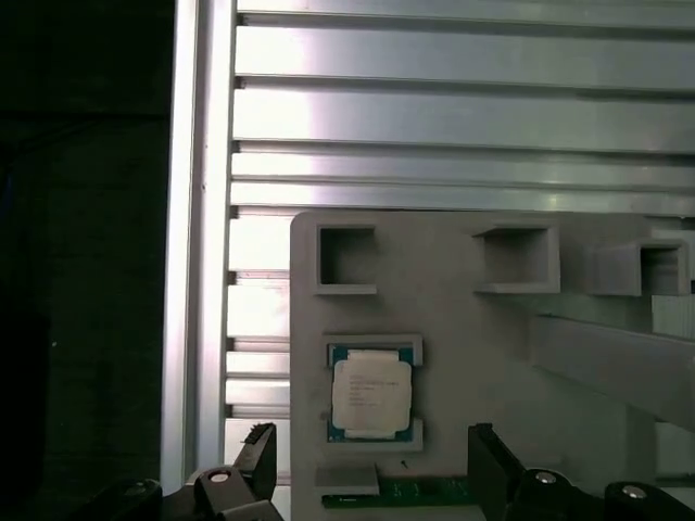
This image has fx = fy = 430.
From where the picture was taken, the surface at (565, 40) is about 26.6 centimeters away.
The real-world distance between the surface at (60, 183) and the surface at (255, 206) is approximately 107.8 centimeters.
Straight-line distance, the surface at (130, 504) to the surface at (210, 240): 18.4 centimeters.
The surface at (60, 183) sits 108.6 centimeters from the camera.
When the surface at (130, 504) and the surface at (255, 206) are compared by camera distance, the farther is the surface at (255, 206).
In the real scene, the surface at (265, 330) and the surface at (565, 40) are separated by 25.8 centimeters, point to point.
